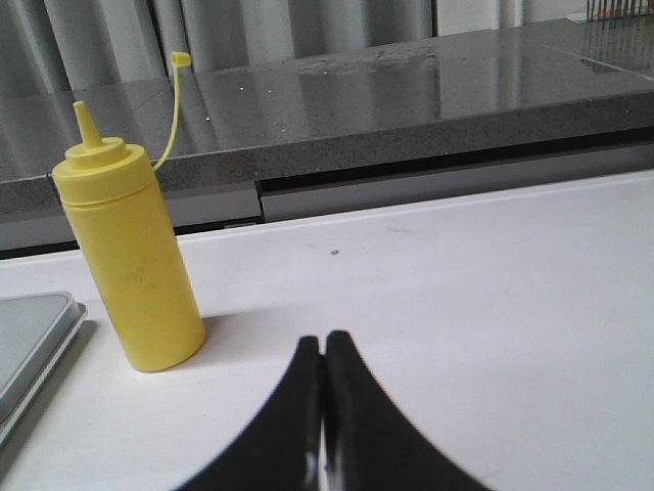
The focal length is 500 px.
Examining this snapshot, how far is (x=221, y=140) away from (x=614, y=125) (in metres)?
0.440

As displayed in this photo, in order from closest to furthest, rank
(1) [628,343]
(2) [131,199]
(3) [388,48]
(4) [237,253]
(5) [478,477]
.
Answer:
(5) [478,477] < (2) [131,199] < (1) [628,343] < (4) [237,253] < (3) [388,48]

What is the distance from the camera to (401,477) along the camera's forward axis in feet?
0.205

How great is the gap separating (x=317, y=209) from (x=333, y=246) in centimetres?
8.9

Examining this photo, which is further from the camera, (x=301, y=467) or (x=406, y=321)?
(x=406, y=321)

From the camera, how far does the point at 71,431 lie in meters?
0.348

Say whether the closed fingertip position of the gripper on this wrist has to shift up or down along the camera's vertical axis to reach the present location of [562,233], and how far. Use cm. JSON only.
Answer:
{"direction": "up", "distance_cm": 3.2}

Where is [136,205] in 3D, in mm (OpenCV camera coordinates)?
(-119, -18, 321)

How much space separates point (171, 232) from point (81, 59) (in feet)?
3.054

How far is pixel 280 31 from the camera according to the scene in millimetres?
1087

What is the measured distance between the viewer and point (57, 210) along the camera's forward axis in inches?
23.39

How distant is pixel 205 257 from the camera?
54.6cm

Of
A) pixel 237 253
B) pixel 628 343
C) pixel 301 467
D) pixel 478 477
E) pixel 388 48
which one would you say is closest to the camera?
pixel 301 467

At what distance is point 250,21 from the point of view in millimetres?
1110

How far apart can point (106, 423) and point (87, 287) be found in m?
0.213

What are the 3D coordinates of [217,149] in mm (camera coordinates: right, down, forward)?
(-120, -94, 569)

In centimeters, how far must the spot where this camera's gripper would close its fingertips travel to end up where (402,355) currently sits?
26.4

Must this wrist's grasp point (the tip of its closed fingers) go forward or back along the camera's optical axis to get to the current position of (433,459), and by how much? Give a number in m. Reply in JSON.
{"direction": "back", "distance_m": 0.049}

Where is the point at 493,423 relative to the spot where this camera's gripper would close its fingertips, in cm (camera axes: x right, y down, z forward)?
(9.9, 8.3, 18.9)

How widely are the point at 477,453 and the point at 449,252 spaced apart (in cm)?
22.6

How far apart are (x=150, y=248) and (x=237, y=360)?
11.3 centimetres

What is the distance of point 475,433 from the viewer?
0.302 meters

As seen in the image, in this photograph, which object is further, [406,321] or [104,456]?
[406,321]

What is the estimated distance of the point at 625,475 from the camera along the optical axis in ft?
0.869

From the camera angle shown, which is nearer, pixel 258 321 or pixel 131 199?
pixel 131 199

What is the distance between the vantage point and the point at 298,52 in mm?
1107

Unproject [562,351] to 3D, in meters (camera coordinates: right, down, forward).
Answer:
(0.165, 0.081, 0.350)
